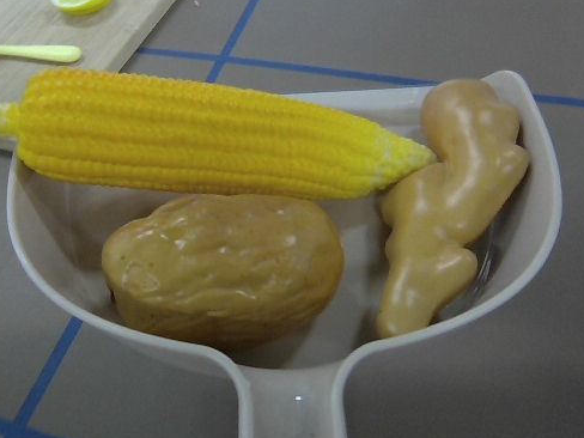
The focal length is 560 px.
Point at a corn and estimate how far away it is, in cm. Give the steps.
Position in the image: (195, 134)
Edge pixels: (184, 190), (194, 82)
Span in pixels = √((194 - 184)² + (190 - 82)²) = 108 px
Physical span ≈ 4.3 cm
Depth = focal length · physical span / span in pixels = 560 · 4.3 / 108 = 22.3 cm
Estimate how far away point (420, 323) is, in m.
0.196
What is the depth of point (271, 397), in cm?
17.0
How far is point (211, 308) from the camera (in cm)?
20.1
